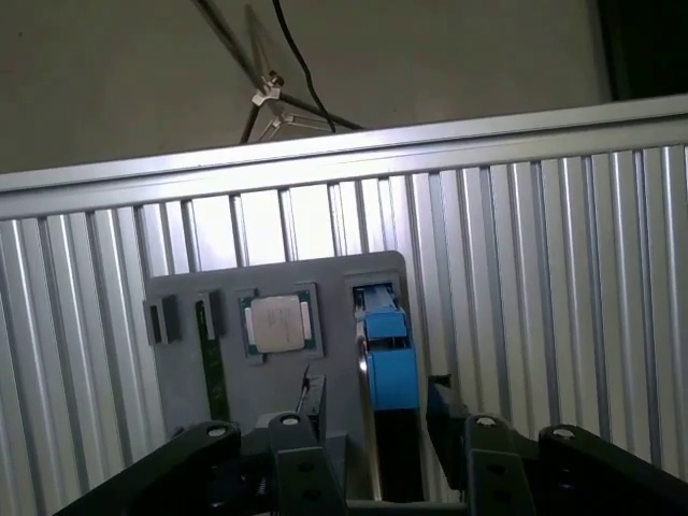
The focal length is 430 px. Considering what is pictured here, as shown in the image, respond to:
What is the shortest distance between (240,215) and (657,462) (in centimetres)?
39.9

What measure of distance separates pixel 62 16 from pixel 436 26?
104.2cm

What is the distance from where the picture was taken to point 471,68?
113.9 cm

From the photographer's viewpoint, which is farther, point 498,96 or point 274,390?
point 498,96

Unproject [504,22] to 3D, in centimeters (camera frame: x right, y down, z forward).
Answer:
(43.5, -65.4, 113.9)

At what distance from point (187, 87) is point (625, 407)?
3.980 ft

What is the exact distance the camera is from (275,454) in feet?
0.294

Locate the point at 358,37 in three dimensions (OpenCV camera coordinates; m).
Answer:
(0.040, -0.614, 1.144)

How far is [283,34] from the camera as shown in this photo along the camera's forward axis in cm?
115.3

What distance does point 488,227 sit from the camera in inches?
13.74

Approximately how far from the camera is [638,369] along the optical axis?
345mm

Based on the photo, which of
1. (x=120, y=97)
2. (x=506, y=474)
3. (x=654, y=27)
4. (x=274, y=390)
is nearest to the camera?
(x=506, y=474)

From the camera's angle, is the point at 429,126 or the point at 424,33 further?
the point at 424,33

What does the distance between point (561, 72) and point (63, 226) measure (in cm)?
123.0

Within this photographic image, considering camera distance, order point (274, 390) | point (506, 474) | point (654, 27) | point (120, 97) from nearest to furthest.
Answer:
point (506, 474)
point (274, 390)
point (654, 27)
point (120, 97)

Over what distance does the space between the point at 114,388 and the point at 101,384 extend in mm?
11

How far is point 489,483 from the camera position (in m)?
0.078

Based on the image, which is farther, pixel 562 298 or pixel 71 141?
pixel 71 141

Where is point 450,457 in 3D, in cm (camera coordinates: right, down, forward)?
(2.9, 5.2, 11.4)

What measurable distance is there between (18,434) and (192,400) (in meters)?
0.156

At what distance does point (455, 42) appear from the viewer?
1.140 m

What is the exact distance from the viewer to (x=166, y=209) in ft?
1.149

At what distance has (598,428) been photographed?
1.135ft
